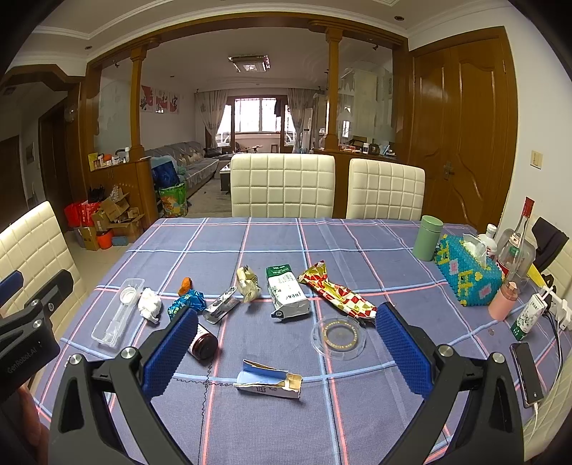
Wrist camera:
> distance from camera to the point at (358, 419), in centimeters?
20.0 cm.
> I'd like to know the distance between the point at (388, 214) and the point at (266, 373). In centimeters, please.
85.0 cm.
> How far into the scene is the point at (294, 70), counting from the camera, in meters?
3.592 m.
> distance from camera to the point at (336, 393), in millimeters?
238 mm.
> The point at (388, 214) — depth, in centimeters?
89.2 cm.
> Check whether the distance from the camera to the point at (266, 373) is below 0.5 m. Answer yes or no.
Yes.
